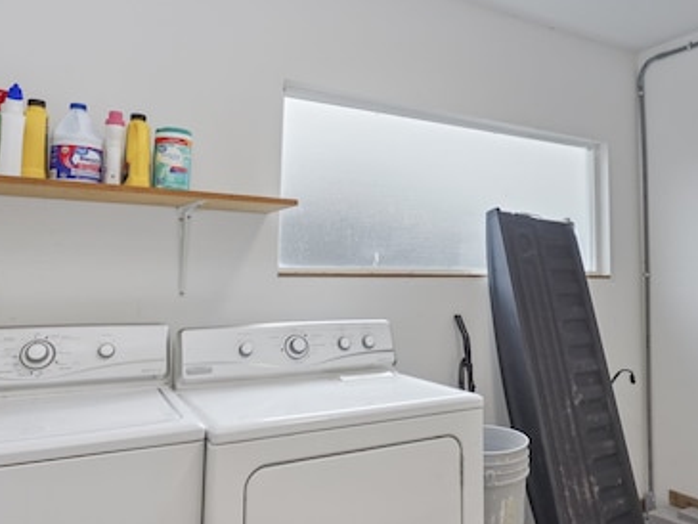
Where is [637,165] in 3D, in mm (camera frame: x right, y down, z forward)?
(1655, -553, 3037)

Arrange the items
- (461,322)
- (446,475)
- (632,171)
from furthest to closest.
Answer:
(632,171) > (461,322) > (446,475)

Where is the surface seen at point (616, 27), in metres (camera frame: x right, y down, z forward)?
(1.39, -1.21, 2.80)

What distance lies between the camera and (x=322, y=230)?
234 cm

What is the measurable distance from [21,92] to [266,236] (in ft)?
2.72

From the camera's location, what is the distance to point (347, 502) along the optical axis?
1339 mm

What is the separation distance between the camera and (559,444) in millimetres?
2211

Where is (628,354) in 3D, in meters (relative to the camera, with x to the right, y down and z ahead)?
(1.55, 0.51, 2.89)

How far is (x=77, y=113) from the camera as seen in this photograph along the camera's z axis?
1.81 m

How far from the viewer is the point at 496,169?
2.77 meters

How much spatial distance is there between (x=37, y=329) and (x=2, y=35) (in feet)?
3.01

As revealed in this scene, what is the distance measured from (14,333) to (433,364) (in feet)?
4.87

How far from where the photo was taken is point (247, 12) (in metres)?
2.22

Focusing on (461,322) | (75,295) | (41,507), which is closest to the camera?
(41,507)

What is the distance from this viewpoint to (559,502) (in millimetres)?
2105

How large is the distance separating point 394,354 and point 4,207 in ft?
4.45

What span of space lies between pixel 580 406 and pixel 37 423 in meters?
2.00

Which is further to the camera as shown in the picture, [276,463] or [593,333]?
[593,333]

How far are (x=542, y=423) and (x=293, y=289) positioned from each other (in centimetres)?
114

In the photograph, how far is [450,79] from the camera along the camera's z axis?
2.56m

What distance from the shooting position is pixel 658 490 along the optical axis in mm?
2794

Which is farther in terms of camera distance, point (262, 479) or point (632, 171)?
point (632, 171)

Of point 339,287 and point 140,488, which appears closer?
point 140,488
